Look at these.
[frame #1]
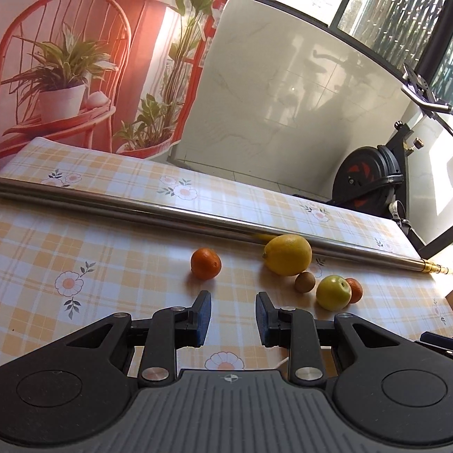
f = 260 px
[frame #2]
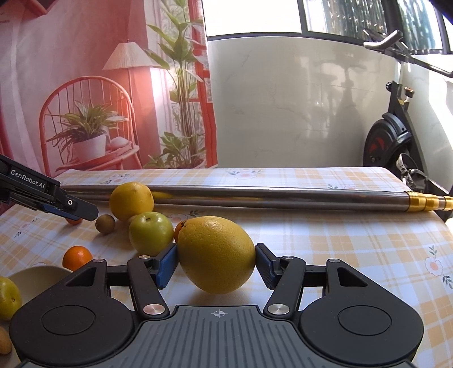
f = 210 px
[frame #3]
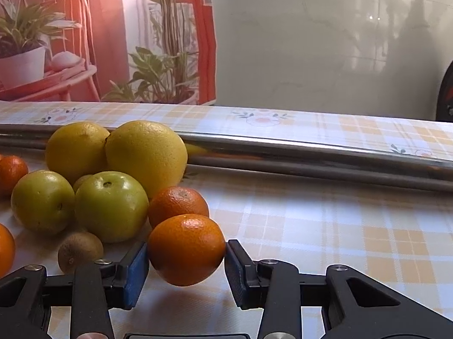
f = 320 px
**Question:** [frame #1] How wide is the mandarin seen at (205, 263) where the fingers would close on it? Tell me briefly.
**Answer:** roughly 3.5 centimeters

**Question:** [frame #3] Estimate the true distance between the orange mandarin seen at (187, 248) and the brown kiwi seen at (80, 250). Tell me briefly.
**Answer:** Somewhere around 7.7 centimeters.

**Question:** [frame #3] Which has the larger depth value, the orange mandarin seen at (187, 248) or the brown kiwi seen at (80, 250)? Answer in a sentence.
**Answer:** The brown kiwi is farther.

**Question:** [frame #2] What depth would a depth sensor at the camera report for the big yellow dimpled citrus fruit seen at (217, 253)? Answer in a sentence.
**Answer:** That's 11.4 centimeters.

